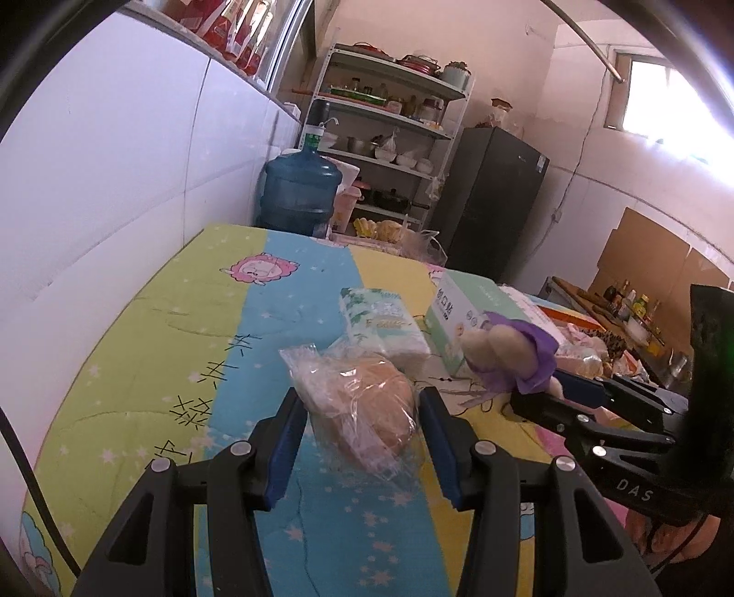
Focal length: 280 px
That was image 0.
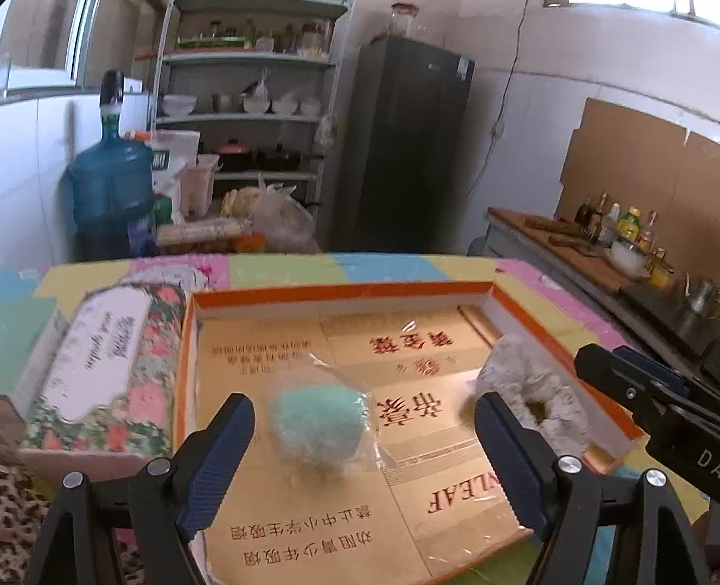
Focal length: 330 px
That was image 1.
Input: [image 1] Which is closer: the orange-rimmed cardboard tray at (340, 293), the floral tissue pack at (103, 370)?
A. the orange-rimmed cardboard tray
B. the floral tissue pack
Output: B.
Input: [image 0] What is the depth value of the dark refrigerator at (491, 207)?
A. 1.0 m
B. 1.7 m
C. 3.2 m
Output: B.
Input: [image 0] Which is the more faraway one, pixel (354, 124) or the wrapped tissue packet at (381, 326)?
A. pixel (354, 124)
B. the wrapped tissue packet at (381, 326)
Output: A.
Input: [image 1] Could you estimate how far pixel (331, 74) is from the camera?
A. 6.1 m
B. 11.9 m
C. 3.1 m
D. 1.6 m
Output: D.
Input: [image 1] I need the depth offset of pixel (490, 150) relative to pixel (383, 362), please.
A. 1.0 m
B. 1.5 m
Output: B.
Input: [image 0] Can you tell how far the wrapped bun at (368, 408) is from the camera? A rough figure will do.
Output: 0.1 m.
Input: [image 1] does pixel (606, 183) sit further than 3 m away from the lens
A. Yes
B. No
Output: B.
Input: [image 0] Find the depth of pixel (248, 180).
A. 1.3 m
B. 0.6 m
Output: B.
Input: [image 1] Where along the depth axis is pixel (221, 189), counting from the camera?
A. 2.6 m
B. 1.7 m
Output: B.
